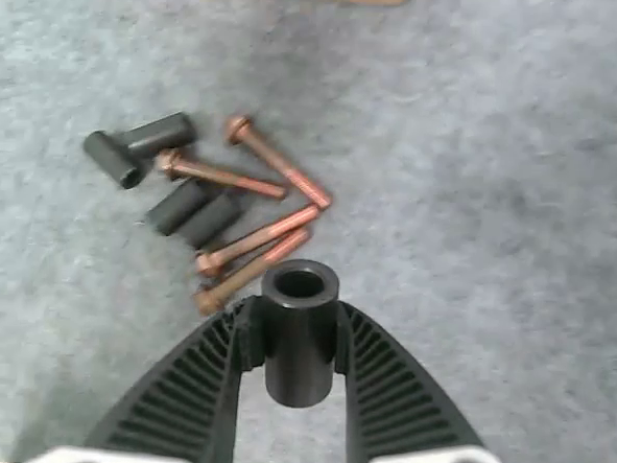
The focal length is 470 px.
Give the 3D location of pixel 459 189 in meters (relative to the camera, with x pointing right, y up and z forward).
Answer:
(0.086, 0.024, 0.266)

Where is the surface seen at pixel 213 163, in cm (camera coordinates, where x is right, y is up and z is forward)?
(-5.7, 4.1, 28.5)

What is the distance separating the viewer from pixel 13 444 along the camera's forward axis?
285mm

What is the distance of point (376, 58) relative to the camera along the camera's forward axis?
0.279 metres

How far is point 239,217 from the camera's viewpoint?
0.280 meters

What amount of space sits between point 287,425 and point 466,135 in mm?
194

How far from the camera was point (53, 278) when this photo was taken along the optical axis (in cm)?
29.1

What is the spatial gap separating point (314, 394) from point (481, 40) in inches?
9.13

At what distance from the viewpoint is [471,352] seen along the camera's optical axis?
257 mm

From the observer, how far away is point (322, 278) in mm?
126

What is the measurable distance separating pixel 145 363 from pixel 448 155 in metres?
0.213

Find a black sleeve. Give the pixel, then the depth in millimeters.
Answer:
[299,342], 120 millimeters

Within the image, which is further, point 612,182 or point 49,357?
point 49,357

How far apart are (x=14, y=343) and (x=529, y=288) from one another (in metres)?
0.304

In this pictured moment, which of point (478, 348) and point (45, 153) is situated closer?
point (478, 348)

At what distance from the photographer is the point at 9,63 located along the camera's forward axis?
1.009 ft

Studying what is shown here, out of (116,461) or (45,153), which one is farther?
(45,153)

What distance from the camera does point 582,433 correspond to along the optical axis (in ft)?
0.805
